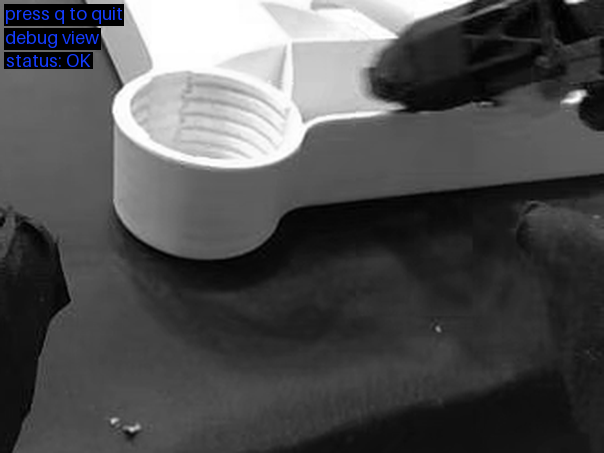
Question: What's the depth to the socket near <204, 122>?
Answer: approx. 23.3 cm

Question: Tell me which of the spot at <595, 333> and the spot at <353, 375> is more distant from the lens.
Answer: the spot at <353, 375>

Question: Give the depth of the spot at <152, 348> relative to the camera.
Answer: approx. 18.8 cm

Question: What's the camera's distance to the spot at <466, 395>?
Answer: approx. 19.9 cm

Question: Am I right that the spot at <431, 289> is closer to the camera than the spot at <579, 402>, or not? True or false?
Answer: false

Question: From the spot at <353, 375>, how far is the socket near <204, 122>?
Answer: approx. 9.1 cm

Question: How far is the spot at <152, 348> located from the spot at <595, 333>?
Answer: approx. 12.2 cm

